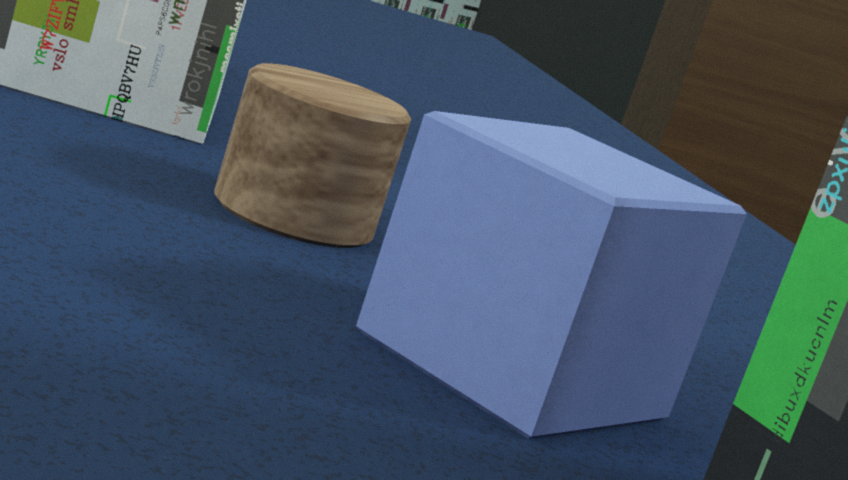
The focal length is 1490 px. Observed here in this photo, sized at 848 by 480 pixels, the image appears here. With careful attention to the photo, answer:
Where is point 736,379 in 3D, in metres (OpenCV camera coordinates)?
(0.078, 0.035, 0.373)

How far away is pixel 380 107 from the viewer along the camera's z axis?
375 mm

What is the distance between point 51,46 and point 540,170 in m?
0.190

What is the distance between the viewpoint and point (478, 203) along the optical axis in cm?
29.4

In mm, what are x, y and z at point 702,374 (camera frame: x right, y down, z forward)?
(69, 33, 367)

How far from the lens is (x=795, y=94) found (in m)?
2.426

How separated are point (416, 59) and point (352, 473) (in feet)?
1.709

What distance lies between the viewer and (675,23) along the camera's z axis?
2443 mm

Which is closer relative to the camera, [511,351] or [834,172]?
[834,172]

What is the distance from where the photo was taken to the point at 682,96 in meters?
2.379

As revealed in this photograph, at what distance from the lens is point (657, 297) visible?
29.8cm

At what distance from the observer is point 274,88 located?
361 mm

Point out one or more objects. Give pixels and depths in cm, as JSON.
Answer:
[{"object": "cube", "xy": [546, 274], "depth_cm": 28.3}]

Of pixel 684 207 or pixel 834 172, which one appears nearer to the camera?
pixel 834 172

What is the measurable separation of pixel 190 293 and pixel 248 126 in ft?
0.240

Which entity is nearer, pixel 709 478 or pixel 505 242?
pixel 709 478

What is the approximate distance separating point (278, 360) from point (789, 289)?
9.6cm

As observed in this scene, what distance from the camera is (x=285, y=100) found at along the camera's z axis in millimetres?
359
